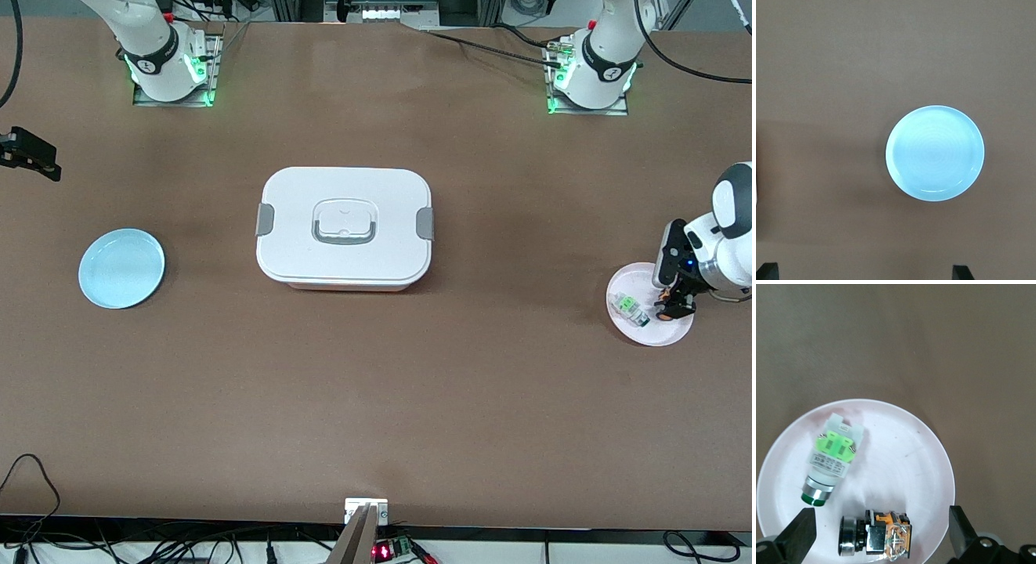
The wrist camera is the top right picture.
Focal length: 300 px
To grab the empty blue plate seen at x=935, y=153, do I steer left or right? Pretty sure it's right.
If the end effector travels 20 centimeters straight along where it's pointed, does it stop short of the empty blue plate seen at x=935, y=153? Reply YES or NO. YES.
